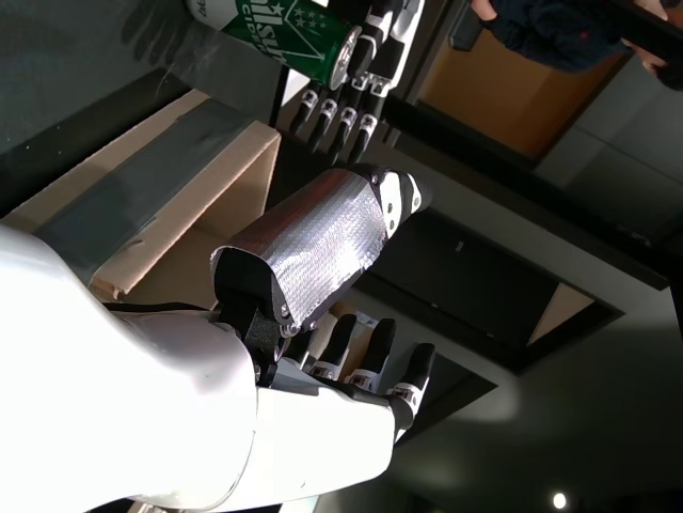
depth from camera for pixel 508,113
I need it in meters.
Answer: 2.08 m
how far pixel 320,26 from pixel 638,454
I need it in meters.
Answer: 3.42 m
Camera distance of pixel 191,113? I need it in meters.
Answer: 0.37 m
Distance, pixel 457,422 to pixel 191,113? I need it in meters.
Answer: 3.28 m
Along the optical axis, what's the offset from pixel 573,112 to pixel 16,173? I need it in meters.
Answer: -1.71 m
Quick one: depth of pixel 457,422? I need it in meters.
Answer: 3.18 m
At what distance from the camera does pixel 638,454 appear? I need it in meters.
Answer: 2.71 m
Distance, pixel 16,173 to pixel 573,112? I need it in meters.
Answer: 2.23 m
